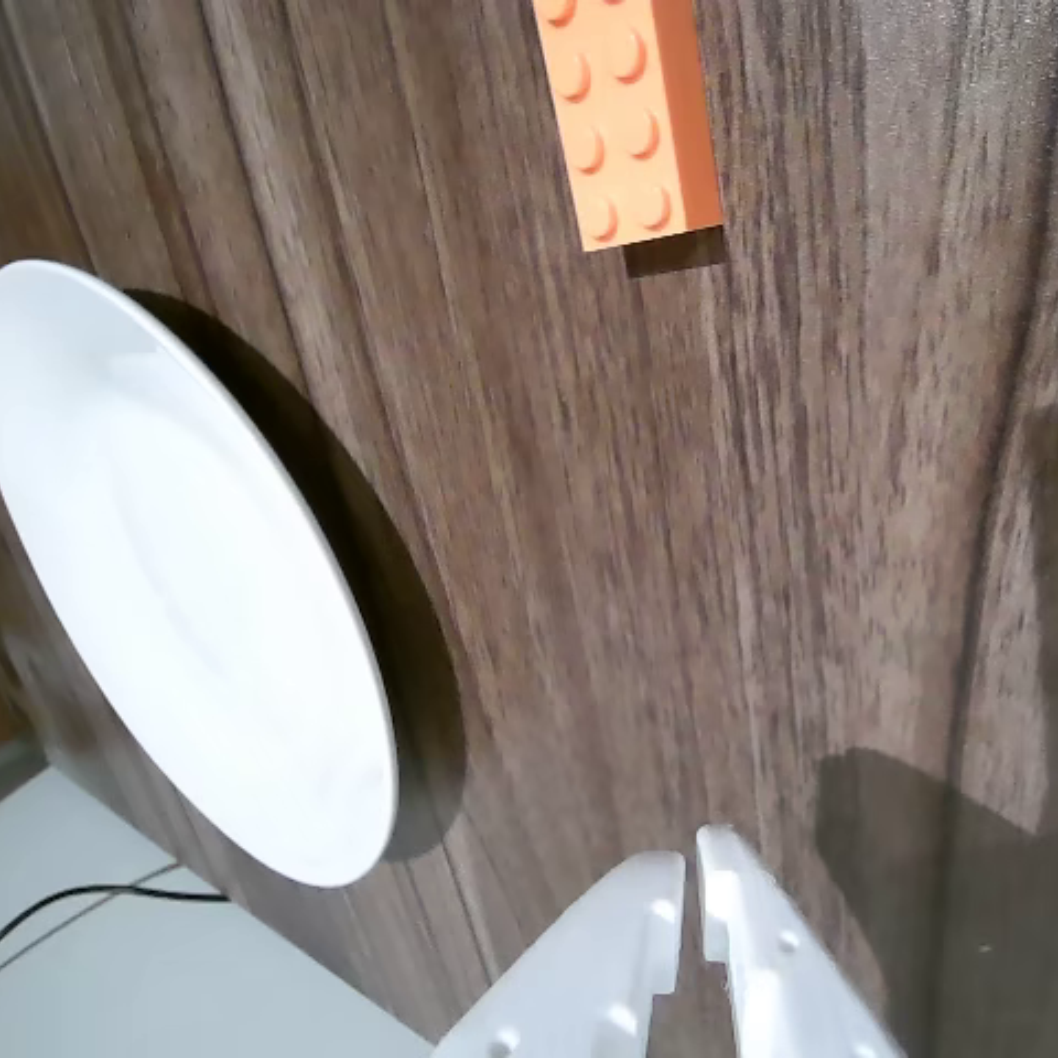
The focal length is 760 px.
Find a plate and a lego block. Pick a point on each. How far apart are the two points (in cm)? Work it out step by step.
Plate: at (175, 565), depth ≈ 25.6 cm
Lego block: at (631, 113), depth ≈ 9.8 cm
Offset across the image ≈ 15.6 cm
Depth offset = 25.6 - 9.8 = 15.8 cm
Straight-line distance = sqrt(offset across the image^2 + depth offset^2) = sqrt(15.6^2 + 15.8^2) = 22.2 cm
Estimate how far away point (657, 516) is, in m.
0.135
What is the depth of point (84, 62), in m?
0.186
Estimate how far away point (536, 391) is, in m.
0.141
